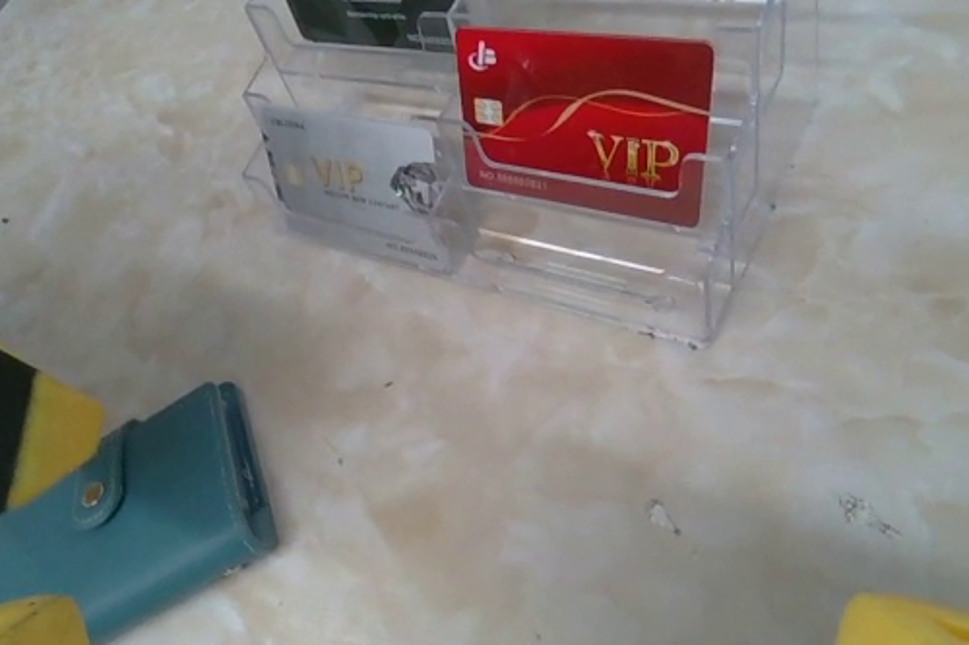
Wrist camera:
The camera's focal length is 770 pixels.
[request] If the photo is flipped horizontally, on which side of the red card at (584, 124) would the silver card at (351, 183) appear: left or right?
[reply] right
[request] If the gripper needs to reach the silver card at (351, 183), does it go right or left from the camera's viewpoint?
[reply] left
